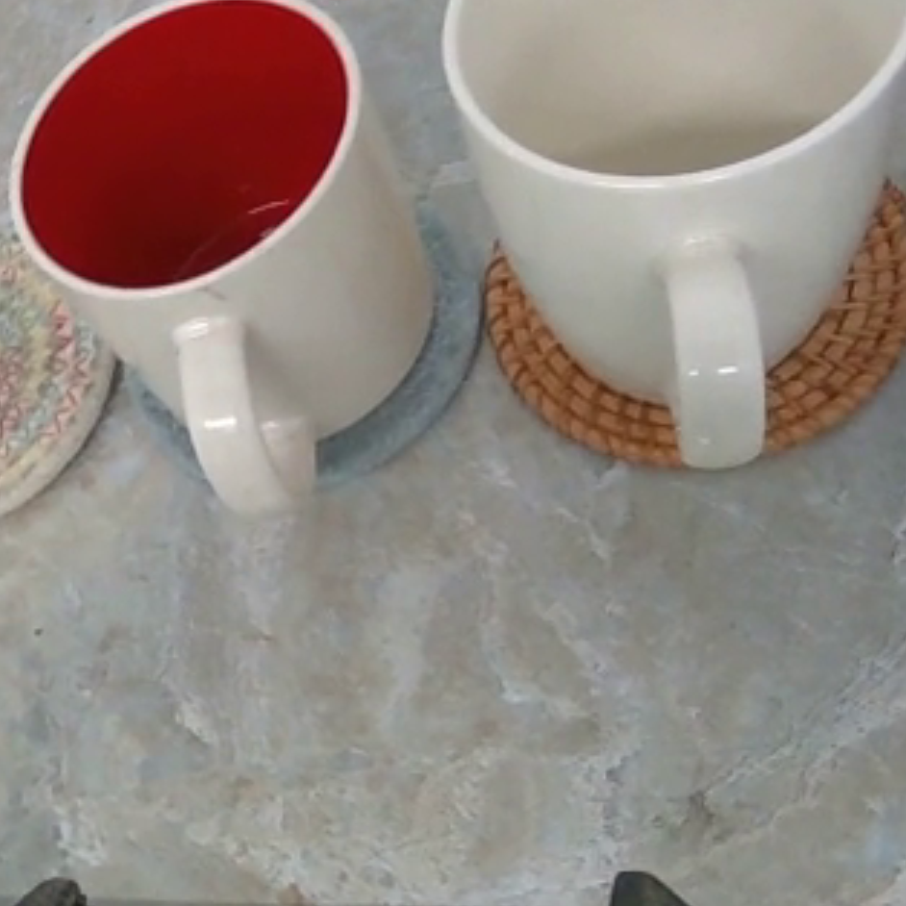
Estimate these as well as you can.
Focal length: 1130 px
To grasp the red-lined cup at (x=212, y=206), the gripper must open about 8 cm.
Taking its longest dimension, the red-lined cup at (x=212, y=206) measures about 11 cm.
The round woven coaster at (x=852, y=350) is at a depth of 27 cm.
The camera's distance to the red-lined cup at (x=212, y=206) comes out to 31 cm.
